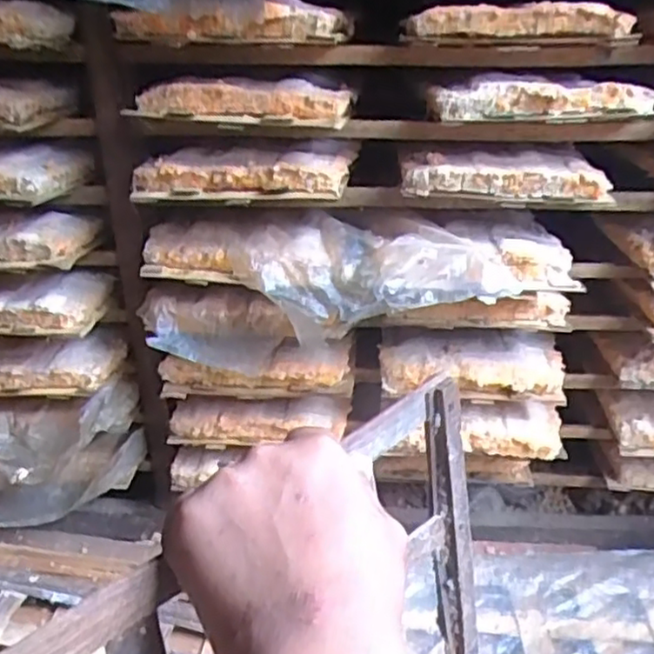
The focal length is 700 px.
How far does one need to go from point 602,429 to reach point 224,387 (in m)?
0.498

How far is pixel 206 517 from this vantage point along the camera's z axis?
250 mm

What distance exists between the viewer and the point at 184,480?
2.966ft

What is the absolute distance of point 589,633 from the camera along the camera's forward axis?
0.736 m

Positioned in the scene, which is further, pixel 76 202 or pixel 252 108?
pixel 76 202

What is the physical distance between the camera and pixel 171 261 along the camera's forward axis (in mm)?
789

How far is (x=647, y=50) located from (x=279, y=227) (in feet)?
1.432

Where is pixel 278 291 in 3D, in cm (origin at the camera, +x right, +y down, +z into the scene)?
(-5.2, -3.8, 75.2)

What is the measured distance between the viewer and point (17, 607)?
2.425ft

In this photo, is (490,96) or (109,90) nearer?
(490,96)

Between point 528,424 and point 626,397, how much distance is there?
5.88 inches

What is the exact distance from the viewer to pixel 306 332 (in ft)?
2.528

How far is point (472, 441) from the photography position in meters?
0.842

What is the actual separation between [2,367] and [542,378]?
0.658m

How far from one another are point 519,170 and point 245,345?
0.363 m

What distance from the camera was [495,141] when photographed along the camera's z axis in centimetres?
79.4

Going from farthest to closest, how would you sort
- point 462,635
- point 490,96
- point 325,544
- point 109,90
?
point 109,90, point 490,96, point 462,635, point 325,544

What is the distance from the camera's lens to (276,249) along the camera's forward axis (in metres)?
0.791

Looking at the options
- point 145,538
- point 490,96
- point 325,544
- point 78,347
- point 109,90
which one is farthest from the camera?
point 145,538

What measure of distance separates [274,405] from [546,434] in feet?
1.107

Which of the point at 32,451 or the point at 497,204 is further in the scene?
the point at 32,451

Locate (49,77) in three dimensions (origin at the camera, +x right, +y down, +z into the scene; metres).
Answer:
(-0.323, -0.289, 0.808)

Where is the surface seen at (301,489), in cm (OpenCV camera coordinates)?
(-0.9, 6.0, 25.7)
